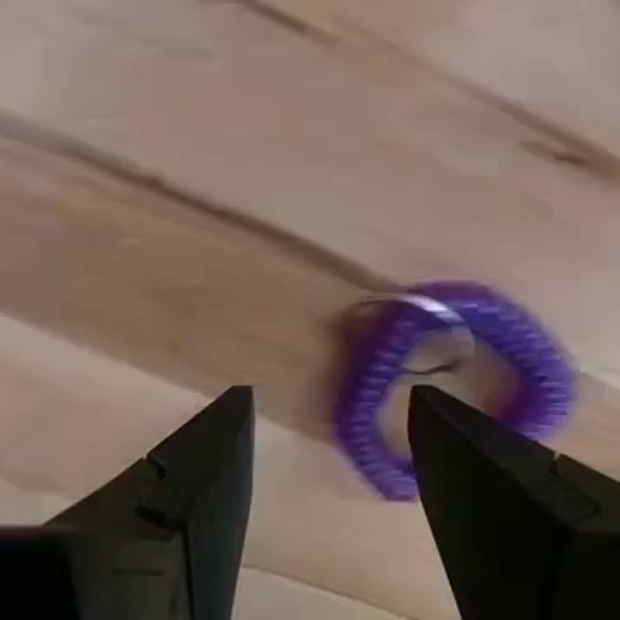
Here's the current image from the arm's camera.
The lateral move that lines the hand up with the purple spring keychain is 0.8 in to the right.
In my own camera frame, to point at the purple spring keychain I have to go up.
